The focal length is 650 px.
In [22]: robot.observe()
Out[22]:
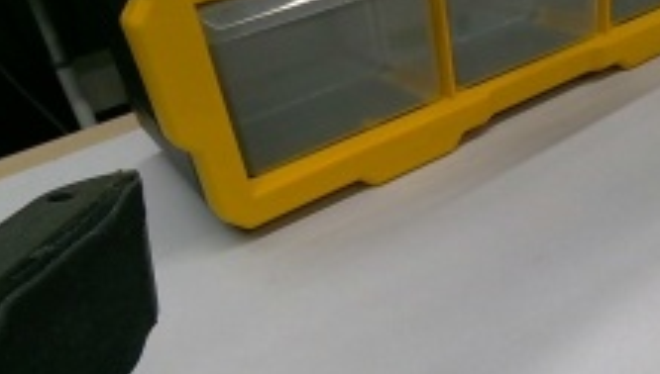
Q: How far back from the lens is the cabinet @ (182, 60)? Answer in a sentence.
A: The estimated depth of the cabinet @ (182, 60) from the camera is 259 mm.
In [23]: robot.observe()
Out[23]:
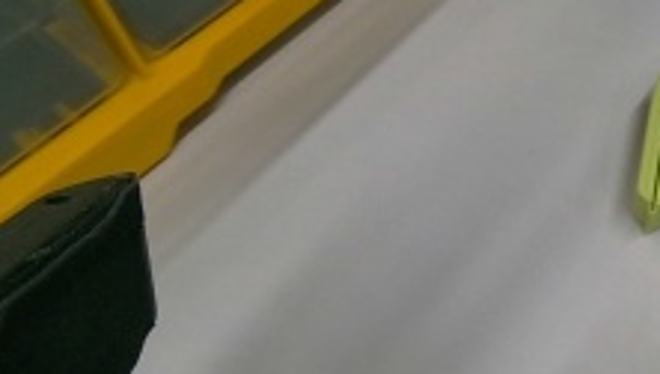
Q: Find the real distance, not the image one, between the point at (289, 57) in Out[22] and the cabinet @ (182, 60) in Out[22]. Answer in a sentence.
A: The distance separating the point at (289, 57) in Out[22] and the cabinet @ (182, 60) in Out[22] is roughly 53 mm.
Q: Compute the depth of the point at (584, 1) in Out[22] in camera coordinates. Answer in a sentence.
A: As far as I can tell, the point at (584, 1) in Out[22] is 364 mm from the camera.
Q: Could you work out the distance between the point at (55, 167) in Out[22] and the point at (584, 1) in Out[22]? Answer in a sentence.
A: From the point at (55, 167) in Out[22] to the point at (584, 1) in Out[22] it is 340 mm.
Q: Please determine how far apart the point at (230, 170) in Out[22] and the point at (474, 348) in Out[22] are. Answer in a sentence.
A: distance from the point at (230, 170) in Out[22] to the point at (474, 348) in Out[22] is roughly 130 mm
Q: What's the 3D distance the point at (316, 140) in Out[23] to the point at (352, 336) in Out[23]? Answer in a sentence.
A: The distance of the point at (316, 140) in Out[23] from the point at (352, 336) in Out[23] is about 77 mm.
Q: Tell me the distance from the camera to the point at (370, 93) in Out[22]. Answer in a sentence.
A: Along the camera's viewing axis, the point at (370, 93) in Out[22] is 319 mm out.
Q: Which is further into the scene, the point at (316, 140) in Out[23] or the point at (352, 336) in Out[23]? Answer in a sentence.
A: Ranking the point at (316, 140) in Out[23] and the point at (352, 336) in Out[23] by depth, the farther comes out as the point at (316, 140) in Out[23].
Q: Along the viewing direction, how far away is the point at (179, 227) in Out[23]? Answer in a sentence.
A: The point at (179, 227) in Out[23] is at a depth of 219 mm.
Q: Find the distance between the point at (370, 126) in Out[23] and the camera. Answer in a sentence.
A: Measured from the camera, the point at (370, 126) in Out[23] is 226 mm away.
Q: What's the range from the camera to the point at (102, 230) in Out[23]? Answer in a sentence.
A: The distance between the lens and the point at (102, 230) in Out[23] is 79 mm.
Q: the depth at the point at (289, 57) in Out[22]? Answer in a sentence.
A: Seen from the camera, the point at (289, 57) in Out[22] lies at a depth of 294 mm.
